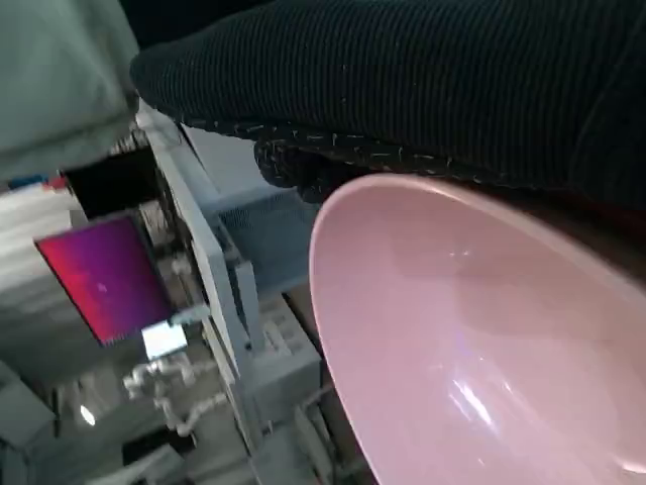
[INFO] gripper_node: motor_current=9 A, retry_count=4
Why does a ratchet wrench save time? It turns a fastener in one direction and clicks freely back, so you don't have to lift it off and reset it.
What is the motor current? 9 A
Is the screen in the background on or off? The screen is on.
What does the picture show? A sideways view of a cluttered indoor workspace, with a glossy pink bowl and dark ribbed material up close and a lit screen behind.
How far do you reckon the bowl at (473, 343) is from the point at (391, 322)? 1.1in
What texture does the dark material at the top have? It has a ribbed texture of fine parallel lines.
